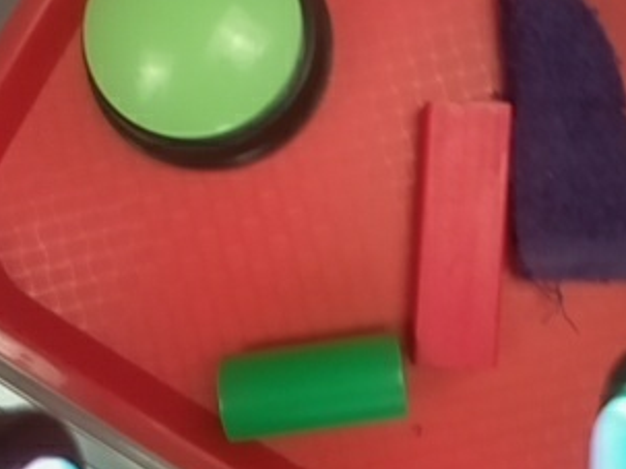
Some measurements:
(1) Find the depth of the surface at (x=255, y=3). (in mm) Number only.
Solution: 207
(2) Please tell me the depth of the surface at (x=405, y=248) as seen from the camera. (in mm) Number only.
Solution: 240
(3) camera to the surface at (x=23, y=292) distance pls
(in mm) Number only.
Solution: 251
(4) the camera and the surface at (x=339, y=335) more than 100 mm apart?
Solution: yep
